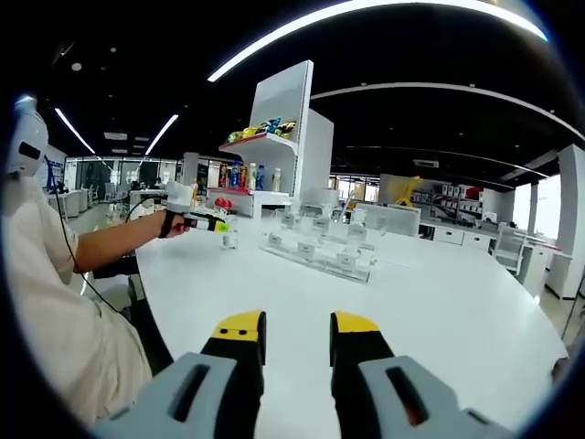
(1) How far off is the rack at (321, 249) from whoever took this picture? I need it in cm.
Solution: about 48 cm
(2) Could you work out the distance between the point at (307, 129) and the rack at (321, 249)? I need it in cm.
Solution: about 318 cm
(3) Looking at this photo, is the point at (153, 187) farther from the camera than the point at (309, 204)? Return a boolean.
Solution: true
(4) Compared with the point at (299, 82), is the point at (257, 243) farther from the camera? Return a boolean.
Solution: false
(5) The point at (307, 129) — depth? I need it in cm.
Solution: about 317 cm
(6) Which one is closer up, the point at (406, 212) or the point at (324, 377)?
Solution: the point at (324, 377)
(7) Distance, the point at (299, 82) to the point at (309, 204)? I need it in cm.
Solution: about 209 cm
